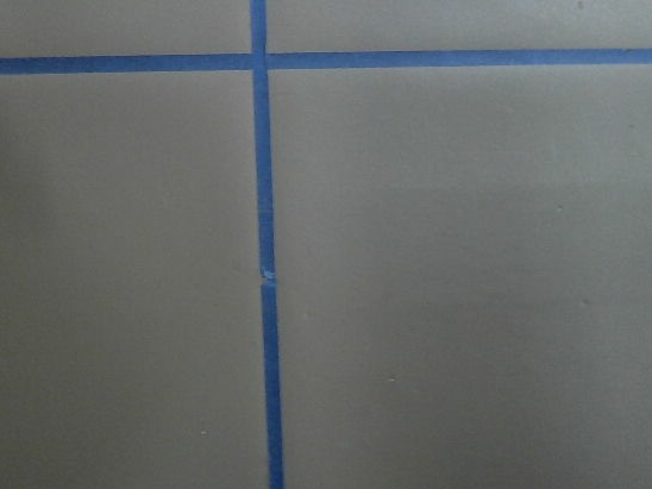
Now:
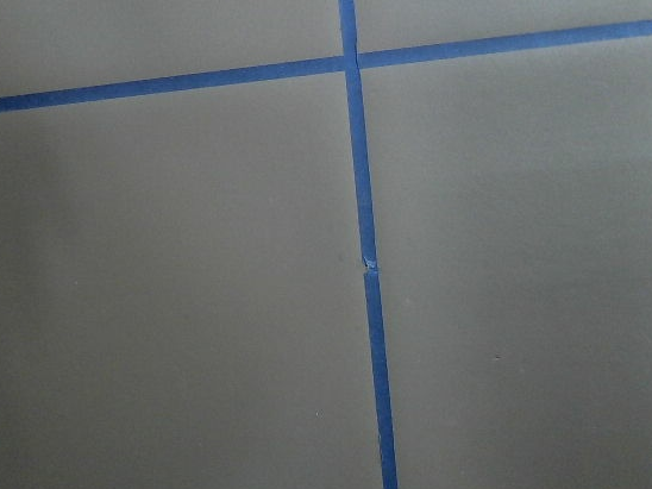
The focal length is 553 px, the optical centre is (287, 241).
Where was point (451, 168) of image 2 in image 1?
[356, 180]
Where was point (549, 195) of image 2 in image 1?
[450, 215]
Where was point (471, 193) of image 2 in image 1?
[375, 207]
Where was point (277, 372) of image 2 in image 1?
[162, 387]
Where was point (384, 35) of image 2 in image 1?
[296, 37]
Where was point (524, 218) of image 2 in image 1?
[425, 236]
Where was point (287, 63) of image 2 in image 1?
[191, 56]
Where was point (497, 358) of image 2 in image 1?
[392, 378]
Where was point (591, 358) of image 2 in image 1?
[483, 381]
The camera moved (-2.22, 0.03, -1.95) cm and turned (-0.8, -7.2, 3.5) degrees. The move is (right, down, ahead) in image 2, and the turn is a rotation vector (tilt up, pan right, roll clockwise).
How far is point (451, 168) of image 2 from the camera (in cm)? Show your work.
Match in image 1: (356, 180)
Lens distortion: small
With the camera's turn undone = (356, 180) rotated by (0.8, 7.2, -3.5) degrees = (424, 164)
Shift in x = 424 - 451 = -27 px
Pixels from centre = 424 - 287 = 137 px
Depth = (focal length * move right - pixels from centre * move ahead) / shift = (553 * (-2.22) - 137 * (-1.95)) / (-27) = (-1227.66 - (-267.15)) / (-27) = -960.51 / (-27) = 35.6 cm
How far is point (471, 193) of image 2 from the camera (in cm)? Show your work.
Match in image 1: (375, 207)
Lens distortion: small
With the camera's turn undone = (375, 207) rotated by (0.8, 7.2, -3.5) degrees = (446, 191)
Shift in x = 446 - 471 = -25 px
Pixels from centre = 446 - 287 = 159 px
Depth = (focal length * move right - pixels from centre * move ahead) / shift = (553 * (-2.22) - 159 * (-1.95)) / (-25) = (-1227.66 - (-310.05)) / (-25) = -917.61 / (-25) = 36.7 cm
